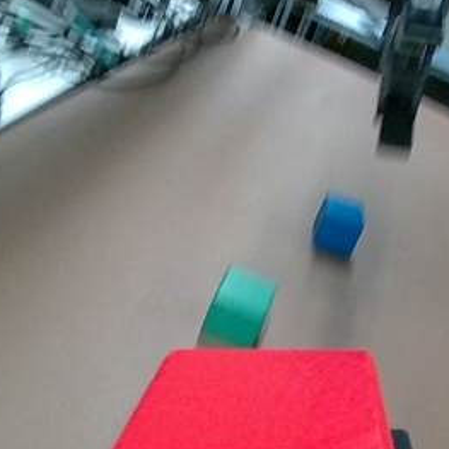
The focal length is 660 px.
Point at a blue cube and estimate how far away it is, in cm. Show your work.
Location: (338, 226)
Edges: (324, 253), (352, 198)
Size in pixels = √((352 - 324)² + (253 - 198)²) = 62 px
Physical size ≈ 7.5 cm
Distance = focal length · physical size / size in pixels = 660 · 7.5 / 62 = 79.8 cm
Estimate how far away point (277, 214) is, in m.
0.84
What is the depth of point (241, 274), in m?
0.62
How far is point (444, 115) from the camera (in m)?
1.50
